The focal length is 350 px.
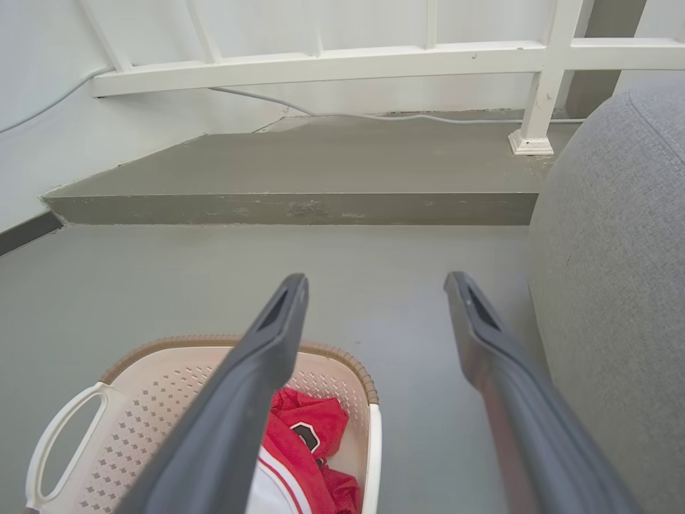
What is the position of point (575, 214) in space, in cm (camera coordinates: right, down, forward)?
(20.1, -3.7, 28.7)

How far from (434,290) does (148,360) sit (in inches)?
15.09

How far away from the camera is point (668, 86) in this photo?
0.826 ft

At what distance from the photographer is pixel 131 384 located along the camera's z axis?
37.2 centimetres

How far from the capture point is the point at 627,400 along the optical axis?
0.201 metres

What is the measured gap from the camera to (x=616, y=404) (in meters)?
0.212

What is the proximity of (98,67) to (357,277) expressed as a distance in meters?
0.645

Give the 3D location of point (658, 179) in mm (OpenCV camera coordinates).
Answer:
(208, -51, 211)

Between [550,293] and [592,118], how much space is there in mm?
170

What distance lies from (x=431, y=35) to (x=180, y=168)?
55.9cm

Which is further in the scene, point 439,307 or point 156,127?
point 156,127

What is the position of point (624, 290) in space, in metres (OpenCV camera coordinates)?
(0.185, 0.022, 0.214)

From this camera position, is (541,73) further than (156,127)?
No

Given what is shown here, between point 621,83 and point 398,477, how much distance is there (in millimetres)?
849

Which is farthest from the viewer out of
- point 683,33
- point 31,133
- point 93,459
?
point 31,133

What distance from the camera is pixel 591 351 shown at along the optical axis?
0.245m

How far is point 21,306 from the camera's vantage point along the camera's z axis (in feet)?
2.097

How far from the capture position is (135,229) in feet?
2.449

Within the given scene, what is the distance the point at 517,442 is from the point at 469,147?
0.701 metres

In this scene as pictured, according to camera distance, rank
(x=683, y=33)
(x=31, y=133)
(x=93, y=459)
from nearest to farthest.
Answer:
(x=93, y=459)
(x=683, y=33)
(x=31, y=133)

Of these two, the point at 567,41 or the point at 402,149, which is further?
the point at 402,149

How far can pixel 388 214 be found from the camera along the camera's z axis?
2.087 ft

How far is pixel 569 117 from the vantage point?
71.8 centimetres
